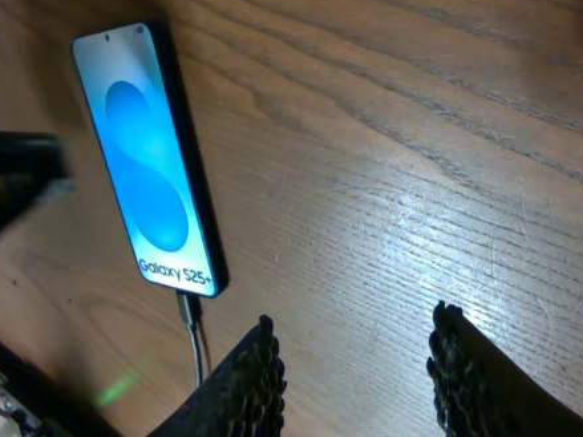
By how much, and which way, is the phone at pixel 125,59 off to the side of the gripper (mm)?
left 112 millimetres
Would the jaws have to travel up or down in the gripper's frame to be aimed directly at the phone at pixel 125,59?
up
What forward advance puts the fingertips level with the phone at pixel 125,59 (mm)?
157 millimetres
